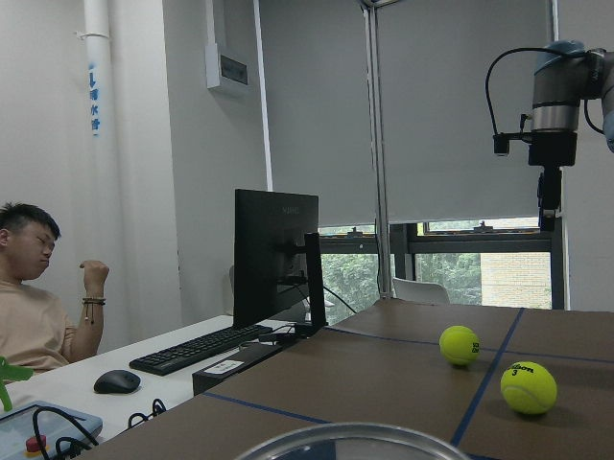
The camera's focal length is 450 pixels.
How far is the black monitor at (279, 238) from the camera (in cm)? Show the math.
Physical span ≈ 31.2 cm
Endpoints: (279, 193), (279, 311)
Apparent span = 311 − 193 = 118 px
Distance from the camera = focal length × physical span / apparent span = 450 × 31.2 / 118 = 119.0 cm
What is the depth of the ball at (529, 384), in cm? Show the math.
Physical span ≈ 6.6 cm
Endpoints: (529, 361), (529, 413)
Apparent span = 413 − 361 = 52 px
Distance from the camera = focal length × physical span / apparent span = 450 × 6.6 / 52 = 57.1 cm
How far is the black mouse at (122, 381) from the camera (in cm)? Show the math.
Physical span ≈ 9.7 cm
Endpoints: (96, 381), (139, 381)
Apparent span = 139 − 96 = 43 px
Distance from the camera = focal length × physical span / apparent span = 450 × 9.7 / 43 = 101.5 cm
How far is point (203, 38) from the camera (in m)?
2.505
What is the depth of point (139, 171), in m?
2.365
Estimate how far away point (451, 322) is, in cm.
108.4
